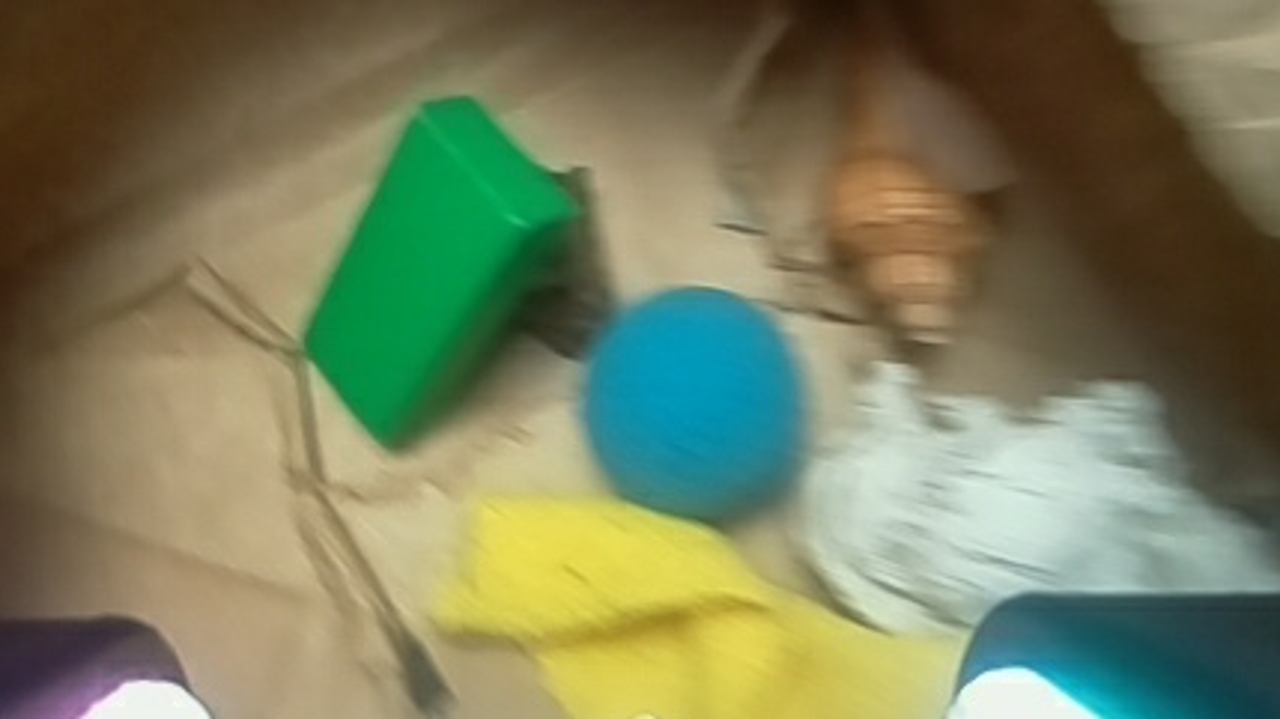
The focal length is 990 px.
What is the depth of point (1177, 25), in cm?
11.0
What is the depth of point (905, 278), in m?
0.18
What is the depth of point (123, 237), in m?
0.21
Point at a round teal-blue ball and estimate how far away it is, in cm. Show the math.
Position in the image: (693, 398)
Edge pixels: (695, 287), (695, 517)
Span in the image = 517 - 287 = 230 px
True span ≈ 4.1 cm
Depth = focal length × true span / span in the image = 990 × 4.1 / 230 = 17.6 cm
